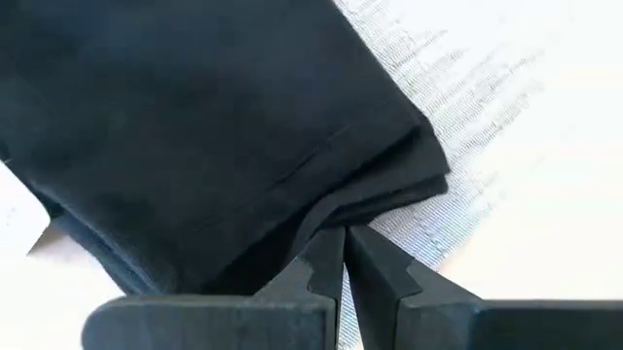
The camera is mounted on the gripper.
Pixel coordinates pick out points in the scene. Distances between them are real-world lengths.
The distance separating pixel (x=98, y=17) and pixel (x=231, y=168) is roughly 7 centimeters.
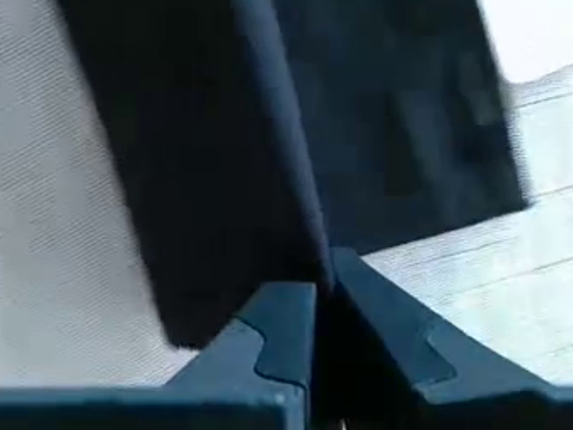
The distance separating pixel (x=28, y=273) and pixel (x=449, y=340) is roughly 14 centimeters.
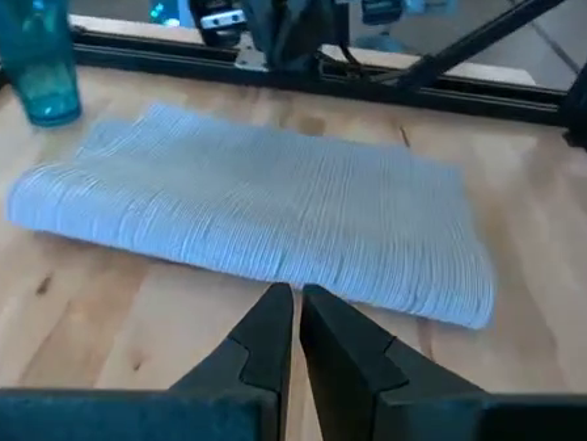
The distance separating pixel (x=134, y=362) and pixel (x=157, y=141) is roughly 27 centimeters.
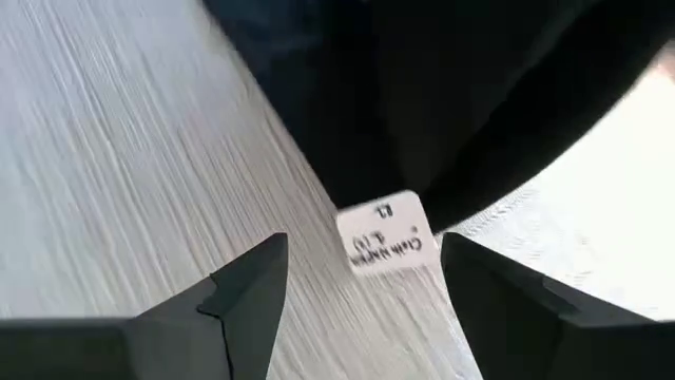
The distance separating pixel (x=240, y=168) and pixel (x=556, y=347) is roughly 18 centimeters.
